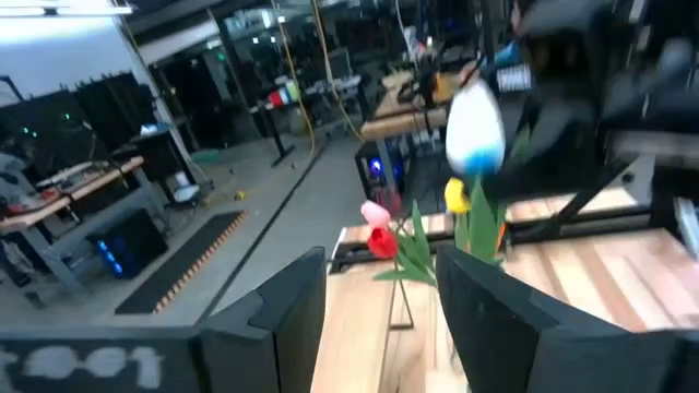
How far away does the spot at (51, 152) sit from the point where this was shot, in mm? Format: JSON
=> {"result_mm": 3067}
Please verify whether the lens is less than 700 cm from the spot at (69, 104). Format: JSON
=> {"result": true}
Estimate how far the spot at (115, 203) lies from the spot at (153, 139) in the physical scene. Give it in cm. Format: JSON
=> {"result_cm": 103.9}
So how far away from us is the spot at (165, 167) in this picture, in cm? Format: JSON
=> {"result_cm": 406.4}
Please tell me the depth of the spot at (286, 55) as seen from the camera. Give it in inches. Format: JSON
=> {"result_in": 193.7}
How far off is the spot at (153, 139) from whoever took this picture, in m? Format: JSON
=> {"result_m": 3.885}
